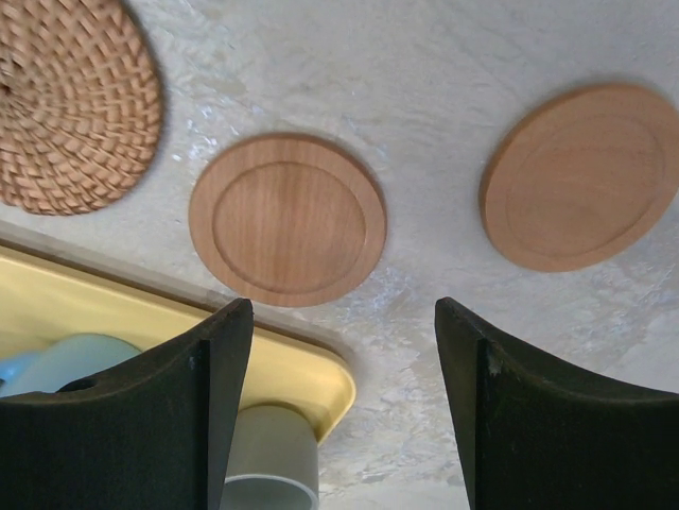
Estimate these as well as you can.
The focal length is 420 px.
Operator: Who's closer to the camera, the spot at (188, 258) or the spot at (222, 164)? Reply in plain English.
Robot: Measured from the camera, the closer of the spot at (188, 258) and the spot at (222, 164) is the spot at (222, 164).
Operator: distance from the spot at (148, 87) to the spot at (193, 220)? Reply in plain English.
Robot: Straight-line distance, the spot at (148, 87) to the spot at (193, 220): 5.6 centimetres.
Operator: From where this photo was taken, how far away is the spot at (392, 128)? Reply in plain English.
Robot: Measured from the camera, the spot at (392, 128) is 17.3 centimetres away.
Operator: Find which of the spot at (193, 220) and the spot at (148, 87) lies farther from the camera. Reply in plain English.
Robot: In this photo, of the spot at (193, 220) and the spot at (148, 87), the more distant one is the spot at (193, 220).
Operator: Is the spot at (37, 316) in excess of 10 centimetres from the lens?
Robot: Yes.
Operator: Need depth of the spot at (124, 254) from the camera. Reply in plain English.
Robot: The spot at (124, 254) is at a depth of 20.2 centimetres.
